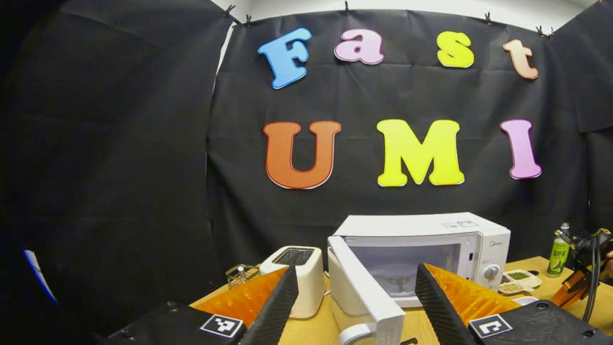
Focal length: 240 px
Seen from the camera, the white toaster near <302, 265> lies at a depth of 18.9 in.
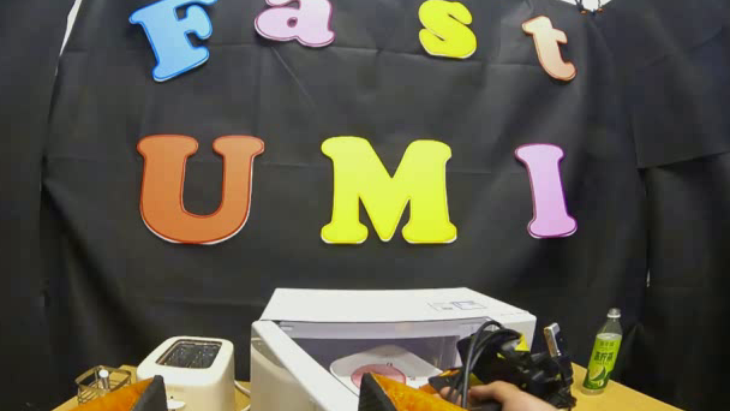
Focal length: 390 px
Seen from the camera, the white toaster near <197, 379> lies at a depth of 15.1 in.
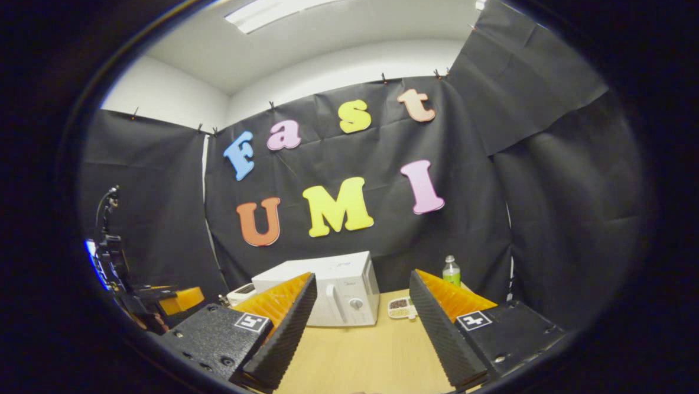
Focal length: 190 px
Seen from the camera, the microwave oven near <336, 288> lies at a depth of 21.1 in.
